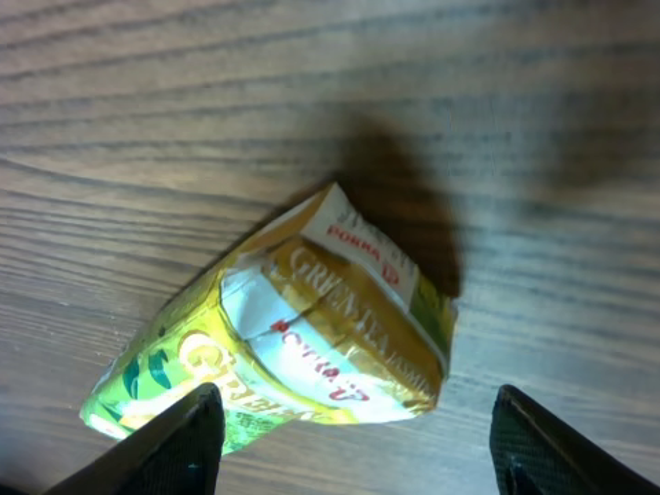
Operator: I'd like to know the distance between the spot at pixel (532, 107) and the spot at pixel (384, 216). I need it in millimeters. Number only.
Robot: 45
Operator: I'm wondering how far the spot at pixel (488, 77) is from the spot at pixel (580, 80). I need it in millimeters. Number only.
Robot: 18
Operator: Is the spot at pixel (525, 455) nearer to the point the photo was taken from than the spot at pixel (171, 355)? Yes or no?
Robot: yes
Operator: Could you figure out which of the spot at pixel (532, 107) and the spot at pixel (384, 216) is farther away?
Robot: spot at pixel (384, 216)
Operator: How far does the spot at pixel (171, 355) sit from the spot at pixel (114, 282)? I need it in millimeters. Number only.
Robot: 81
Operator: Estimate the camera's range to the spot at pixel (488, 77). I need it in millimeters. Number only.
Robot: 91
